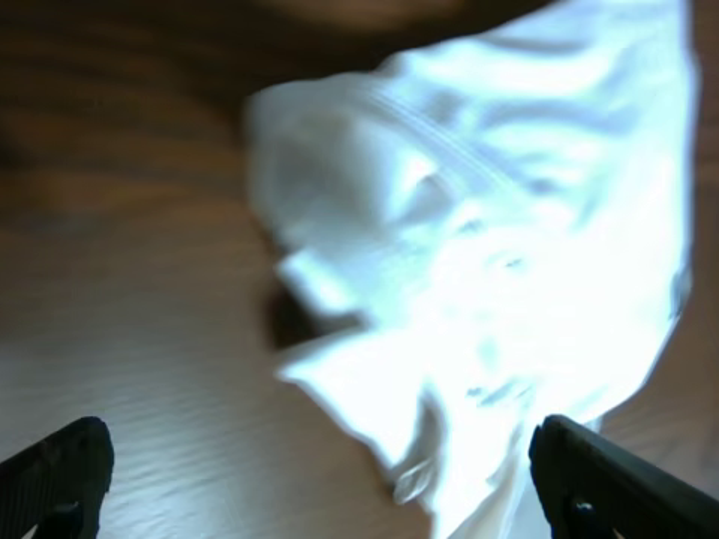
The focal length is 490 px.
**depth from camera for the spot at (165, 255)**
About 0.162 m

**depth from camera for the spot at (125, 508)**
About 0.165 m

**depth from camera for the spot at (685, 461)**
About 0.394 m

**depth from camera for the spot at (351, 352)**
About 0.159 m

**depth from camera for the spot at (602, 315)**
About 0.211 m

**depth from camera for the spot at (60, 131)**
About 0.140 m

